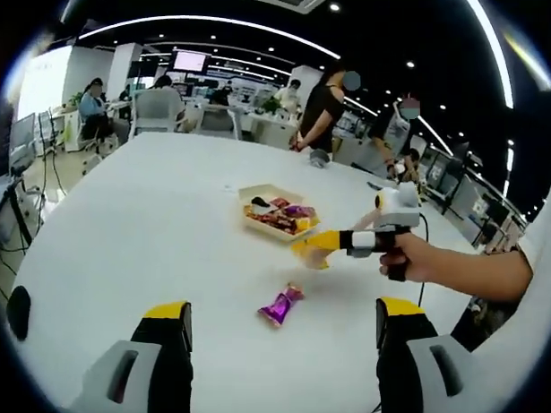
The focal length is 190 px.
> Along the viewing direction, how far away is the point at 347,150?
~4.314 meters
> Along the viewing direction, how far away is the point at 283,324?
~0.234 meters
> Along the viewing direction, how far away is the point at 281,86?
~5.156 meters
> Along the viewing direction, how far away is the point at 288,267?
~0.337 meters
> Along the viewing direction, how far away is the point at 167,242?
~0.299 meters
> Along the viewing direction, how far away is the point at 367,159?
~1.405 meters
